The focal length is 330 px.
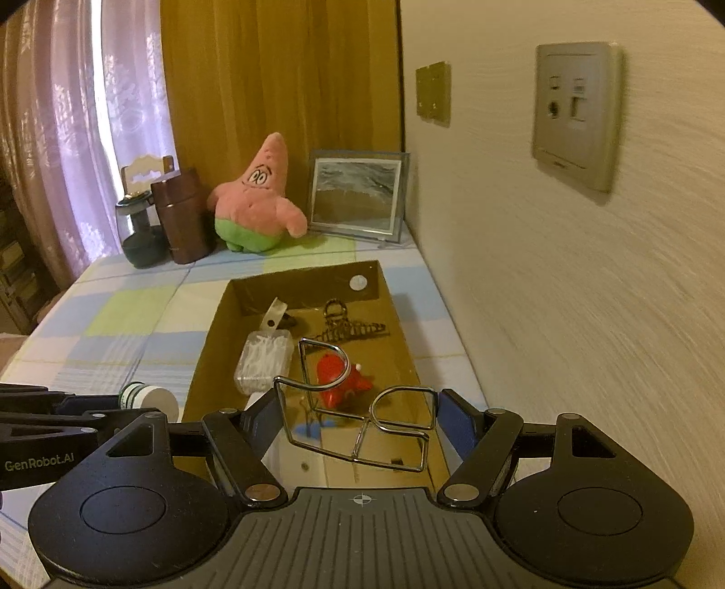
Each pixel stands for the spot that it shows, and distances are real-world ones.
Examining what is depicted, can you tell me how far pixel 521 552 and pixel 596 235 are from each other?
176 millimetres

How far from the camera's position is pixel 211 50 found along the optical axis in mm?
491

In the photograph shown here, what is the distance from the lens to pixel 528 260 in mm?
240

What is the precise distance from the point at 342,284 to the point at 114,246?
5.816 feet

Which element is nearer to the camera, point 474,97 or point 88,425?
point 88,425

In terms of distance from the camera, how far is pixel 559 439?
0.07 meters

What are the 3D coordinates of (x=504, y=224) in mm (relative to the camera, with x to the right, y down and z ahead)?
(127, -78, 274)

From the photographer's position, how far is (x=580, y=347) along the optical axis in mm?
180

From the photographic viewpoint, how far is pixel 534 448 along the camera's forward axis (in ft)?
0.26

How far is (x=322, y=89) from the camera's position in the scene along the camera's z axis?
0.58 metres

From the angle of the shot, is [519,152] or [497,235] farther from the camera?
[497,235]

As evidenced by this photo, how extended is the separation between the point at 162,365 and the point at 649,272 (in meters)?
0.52

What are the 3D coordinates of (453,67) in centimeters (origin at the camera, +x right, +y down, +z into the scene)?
(10.9, -28.8, 31.2)

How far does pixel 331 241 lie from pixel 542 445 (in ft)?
2.07

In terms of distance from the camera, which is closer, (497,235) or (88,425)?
(88,425)

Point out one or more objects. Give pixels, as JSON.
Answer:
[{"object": "bent wire stand", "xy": [361, 438]}]

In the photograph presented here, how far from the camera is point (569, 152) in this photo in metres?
0.16

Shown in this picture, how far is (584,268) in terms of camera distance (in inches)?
6.67
